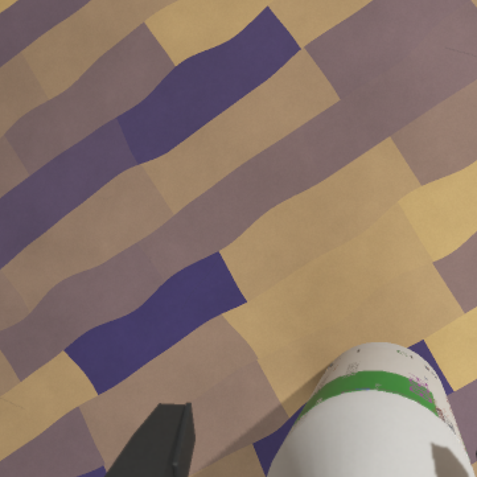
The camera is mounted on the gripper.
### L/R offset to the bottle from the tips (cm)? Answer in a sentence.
The side offset from the fingertips to the bottle works out to 0.9 cm right.

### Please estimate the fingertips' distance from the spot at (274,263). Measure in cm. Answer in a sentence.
The distance from the fingertips to the spot at (274,263) is 14.3 cm.

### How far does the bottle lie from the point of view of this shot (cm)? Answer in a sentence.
The distance from the camera to the bottle is 13.1 cm.

